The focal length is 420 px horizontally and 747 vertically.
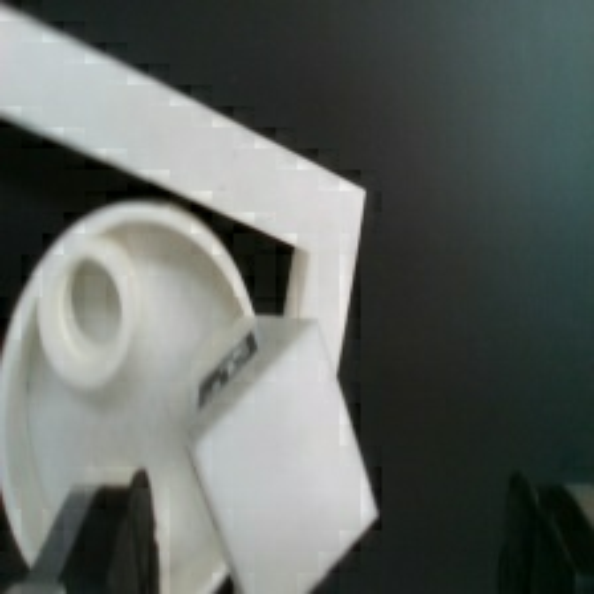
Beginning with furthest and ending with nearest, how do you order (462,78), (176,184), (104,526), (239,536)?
(462,78), (176,184), (239,536), (104,526)

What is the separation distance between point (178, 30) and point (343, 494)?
134mm

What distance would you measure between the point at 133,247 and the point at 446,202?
152mm

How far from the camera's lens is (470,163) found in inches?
8.59

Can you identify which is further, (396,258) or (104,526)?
(396,258)

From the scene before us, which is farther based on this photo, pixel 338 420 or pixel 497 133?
pixel 497 133

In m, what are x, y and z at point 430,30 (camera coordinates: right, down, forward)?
(0.064, -0.072, 0.207)

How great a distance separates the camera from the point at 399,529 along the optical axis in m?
0.23

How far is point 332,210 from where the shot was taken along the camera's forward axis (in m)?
0.17

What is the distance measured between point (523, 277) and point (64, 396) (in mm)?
231

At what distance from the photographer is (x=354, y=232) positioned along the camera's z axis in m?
0.18

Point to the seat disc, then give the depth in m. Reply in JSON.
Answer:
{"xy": [80, 319], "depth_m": 0.179}

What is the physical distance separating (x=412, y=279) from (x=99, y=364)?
0.15 m

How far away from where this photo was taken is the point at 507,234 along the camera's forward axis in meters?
0.23

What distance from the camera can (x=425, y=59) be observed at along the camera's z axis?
0.681ft

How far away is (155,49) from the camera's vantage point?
0.18 meters

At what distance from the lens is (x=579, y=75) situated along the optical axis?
0.749 feet

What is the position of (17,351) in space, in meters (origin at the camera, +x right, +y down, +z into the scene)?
(-0.106, 0.012, 0.156)
